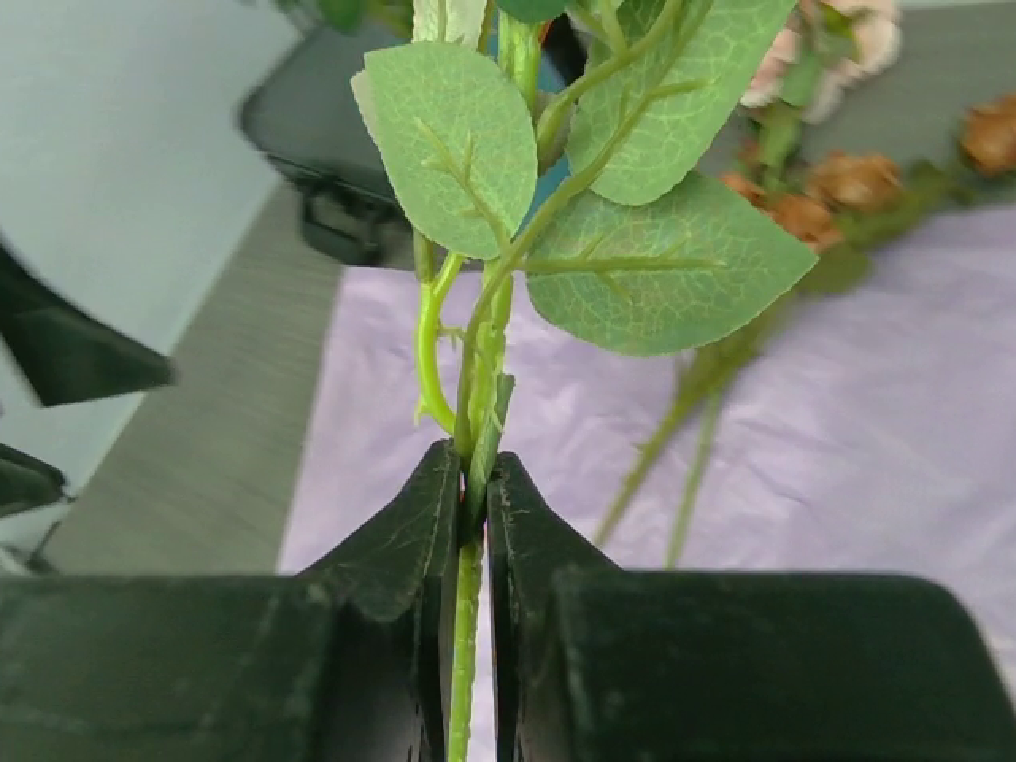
[request] Determine the length of the leaf located at [659, 273].
(A) 0.027 metres (B) 0.042 metres (C) 0.067 metres
[reply] B
[request] Would a ruler show the leaf located at [659, 273] as wider than 0.04 metres?
(A) Yes (B) No
[reply] B
